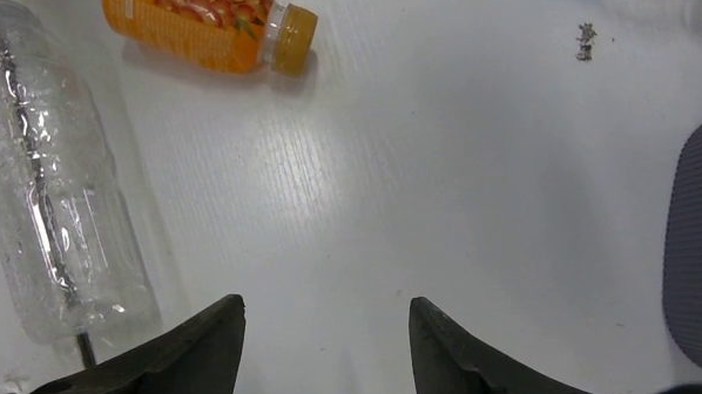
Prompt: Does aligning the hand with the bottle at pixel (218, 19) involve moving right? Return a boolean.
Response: false

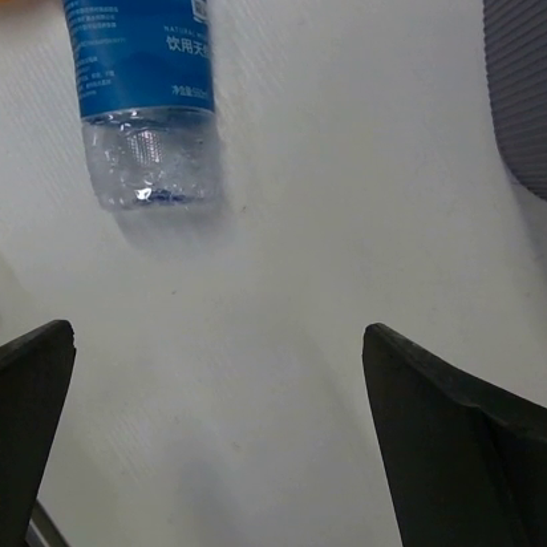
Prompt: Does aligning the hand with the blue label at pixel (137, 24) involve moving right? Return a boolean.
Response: false

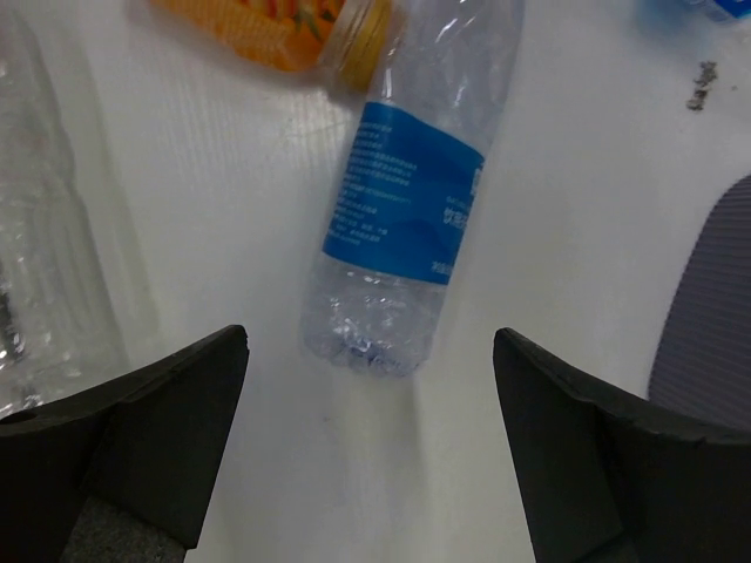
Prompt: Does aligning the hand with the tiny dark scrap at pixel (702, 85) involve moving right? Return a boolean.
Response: true

